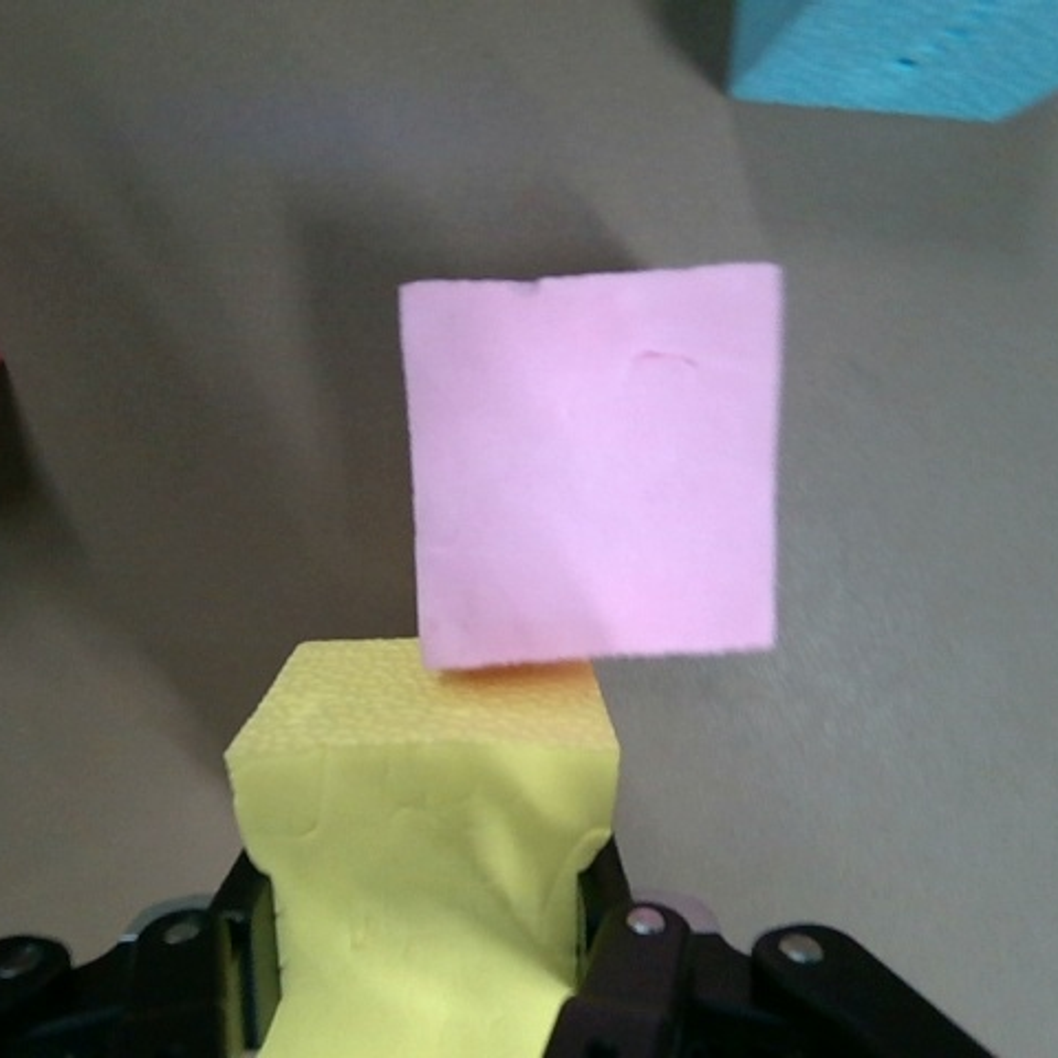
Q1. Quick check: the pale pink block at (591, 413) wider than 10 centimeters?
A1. No.

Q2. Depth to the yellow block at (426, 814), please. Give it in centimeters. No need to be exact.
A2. 12 centimeters.

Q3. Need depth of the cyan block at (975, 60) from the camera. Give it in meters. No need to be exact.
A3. 0.15 meters.

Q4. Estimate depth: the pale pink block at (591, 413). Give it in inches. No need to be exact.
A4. 5 inches.

